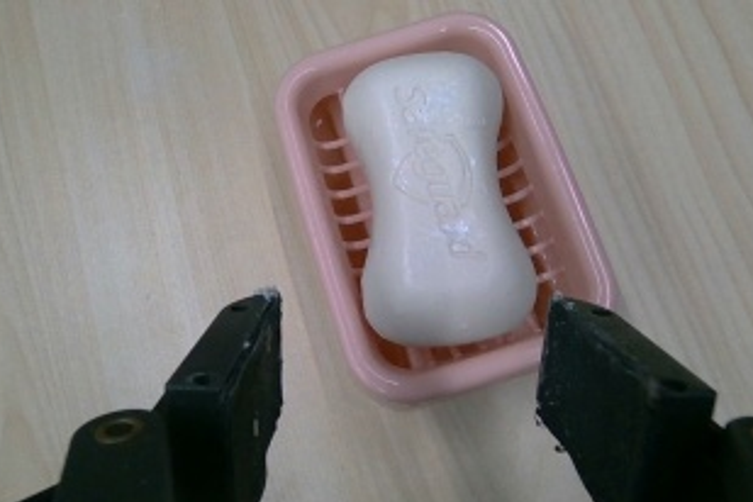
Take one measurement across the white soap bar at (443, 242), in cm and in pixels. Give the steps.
True size ≈ 8.8 cm
Endpoints: (420, 56), (456, 343)
Size in pixels = √((456 - 420)² + (343 - 56)²) = 289 px
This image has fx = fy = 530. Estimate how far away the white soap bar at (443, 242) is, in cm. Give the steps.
Depth = focal length · true size / size in pixels = 530 · 8.8 / 289 = 16.1 cm
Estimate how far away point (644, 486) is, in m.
0.071
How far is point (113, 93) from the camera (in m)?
0.220
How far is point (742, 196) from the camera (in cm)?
19.3
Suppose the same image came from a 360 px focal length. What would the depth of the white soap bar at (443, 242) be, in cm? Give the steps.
Depth = focal length · true size / size in pixels = 360 · 8.8 / 289 = 11.0 cm
